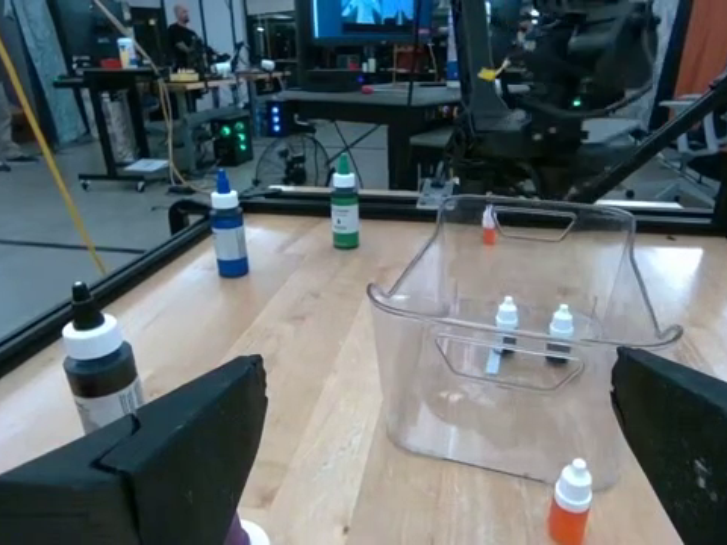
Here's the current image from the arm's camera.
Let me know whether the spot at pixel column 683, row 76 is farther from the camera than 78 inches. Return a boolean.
True
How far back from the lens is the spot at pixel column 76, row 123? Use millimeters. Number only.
5079
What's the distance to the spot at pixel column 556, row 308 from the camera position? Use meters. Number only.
0.453
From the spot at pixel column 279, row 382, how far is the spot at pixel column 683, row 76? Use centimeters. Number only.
451.4
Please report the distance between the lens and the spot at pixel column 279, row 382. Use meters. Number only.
0.377
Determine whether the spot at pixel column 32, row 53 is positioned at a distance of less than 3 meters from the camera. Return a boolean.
False
